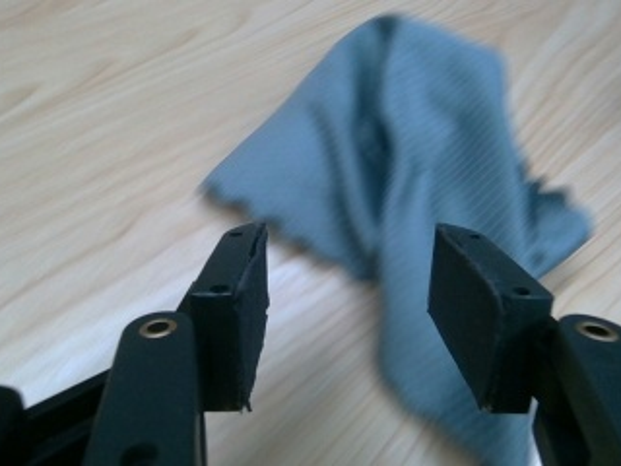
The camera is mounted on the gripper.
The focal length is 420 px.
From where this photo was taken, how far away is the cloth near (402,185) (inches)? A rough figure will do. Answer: 6 in
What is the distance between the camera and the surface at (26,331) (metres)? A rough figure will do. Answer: 0.13 m
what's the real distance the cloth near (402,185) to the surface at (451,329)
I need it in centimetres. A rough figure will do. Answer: 8 cm
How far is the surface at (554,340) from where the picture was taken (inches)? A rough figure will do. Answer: 3 in
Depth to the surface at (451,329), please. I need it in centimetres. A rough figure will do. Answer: 9 cm
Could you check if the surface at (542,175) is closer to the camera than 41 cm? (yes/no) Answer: yes
